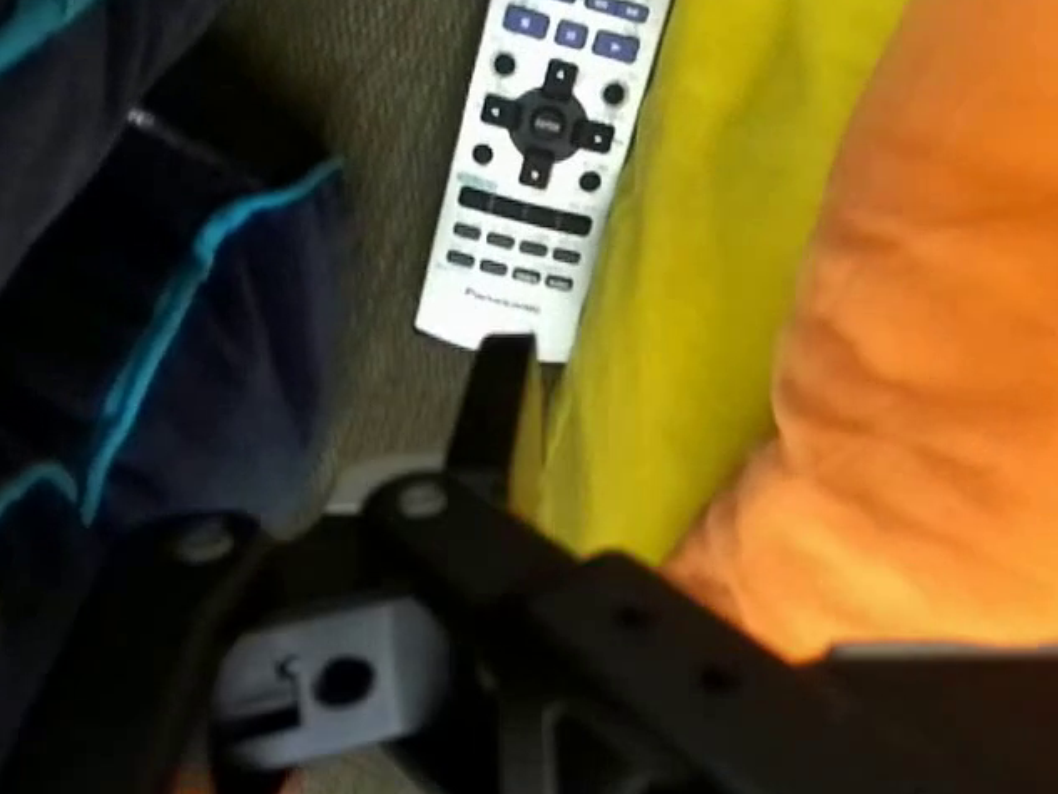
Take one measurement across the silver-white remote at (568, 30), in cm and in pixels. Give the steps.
Physical size ≈ 4.9 cm
Opposite edges: (488, 9), (656, 54)
Size in the image = √((656 − 488)² + (54 − 9)²) = 174 px
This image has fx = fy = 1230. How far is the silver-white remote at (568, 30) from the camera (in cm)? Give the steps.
Distance = focal length × physical size ÷ size in the image = 1230 × 4.9 ÷ 174 = 34.6 cm
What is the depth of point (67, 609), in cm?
22.2
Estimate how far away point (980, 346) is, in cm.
19.2
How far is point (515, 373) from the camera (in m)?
0.143
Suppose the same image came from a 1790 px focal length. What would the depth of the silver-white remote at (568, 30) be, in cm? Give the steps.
Distance = focal length × physical size ÷ size in the image = 1790 × 4.9 ÷ 174 = 50.4 cm
